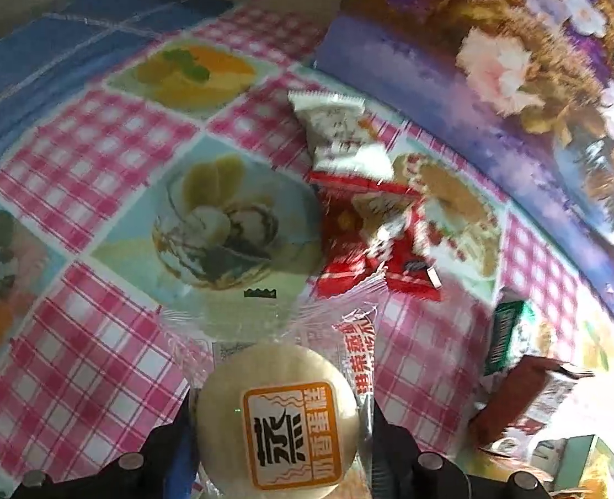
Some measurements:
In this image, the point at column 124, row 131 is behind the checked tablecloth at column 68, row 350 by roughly 3.0 inches.
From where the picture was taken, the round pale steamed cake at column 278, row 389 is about 3.4 inches away.
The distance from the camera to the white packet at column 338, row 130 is 9.2 inches.
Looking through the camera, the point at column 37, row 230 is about 6.3 inches away.
